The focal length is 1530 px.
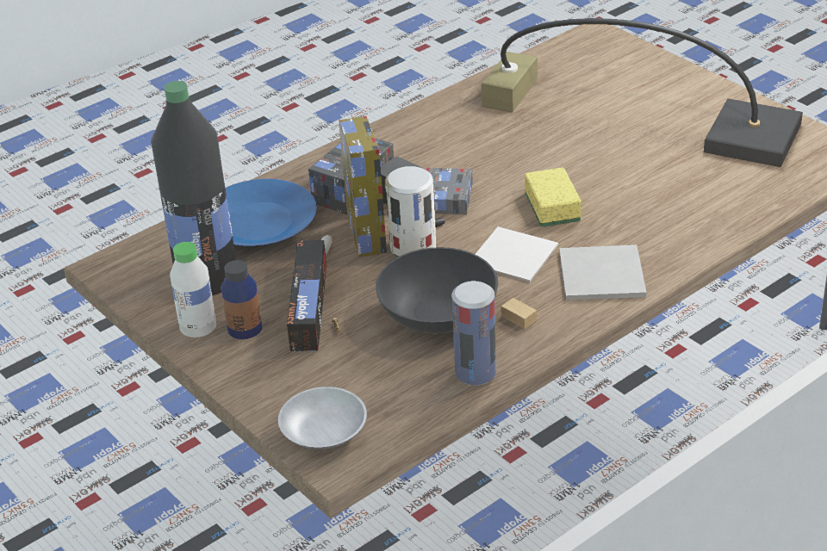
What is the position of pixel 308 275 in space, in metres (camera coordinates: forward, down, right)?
(2.075, 0.001, -0.142)

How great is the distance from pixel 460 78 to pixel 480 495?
161.9cm

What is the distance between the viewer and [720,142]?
2.330 meters

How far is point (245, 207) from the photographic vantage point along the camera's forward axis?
2291 millimetres

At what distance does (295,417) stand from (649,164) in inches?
29.60

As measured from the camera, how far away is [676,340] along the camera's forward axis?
10.917 feet

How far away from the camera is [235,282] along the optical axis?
2.001 metres

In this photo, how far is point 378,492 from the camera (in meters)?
3.004

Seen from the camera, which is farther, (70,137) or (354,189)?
(70,137)

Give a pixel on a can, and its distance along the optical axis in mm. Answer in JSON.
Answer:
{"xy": [410, 210], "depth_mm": 2112}

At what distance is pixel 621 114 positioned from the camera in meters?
2.456

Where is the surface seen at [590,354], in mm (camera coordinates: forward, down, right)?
(2023, 104, 234)

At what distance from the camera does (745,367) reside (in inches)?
127.82

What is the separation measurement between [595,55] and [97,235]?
5.251ft

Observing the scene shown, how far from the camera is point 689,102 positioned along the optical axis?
2475 millimetres

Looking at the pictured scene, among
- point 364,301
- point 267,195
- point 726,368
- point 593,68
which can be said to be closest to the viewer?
point 364,301

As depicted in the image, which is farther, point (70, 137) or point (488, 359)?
point (70, 137)

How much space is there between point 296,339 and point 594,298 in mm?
410

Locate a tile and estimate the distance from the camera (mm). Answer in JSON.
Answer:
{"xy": [516, 253], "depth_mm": 2164}
